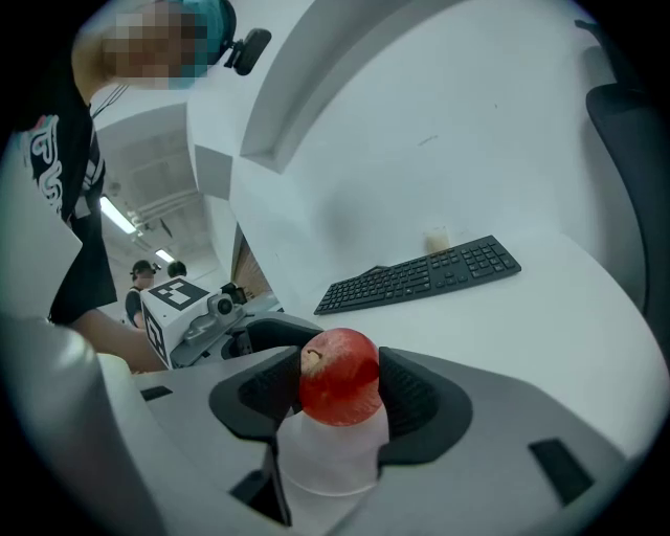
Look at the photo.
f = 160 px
estimated depth of the surface at (223, 335):
134 millimeters
the surface at (397, 254) camera distance:
487 millimeters
the surface at (456, 357) to the surface at (203, 217) straight line:
4967 millimeters
the surface at (276, 383) camera depth:
76 millimeters
nearest to cam (the surface at (456, 357)|the surface at (408, 183)):
the surface at (456, 357)
the surface at (203, 217) distance from viewpoint:
3254 millimeters
camera-to-surface at (358, 317) distance:
314 millimeters
the surface at (358, 317) distance from the surface at (223, 335):
242 millimeters
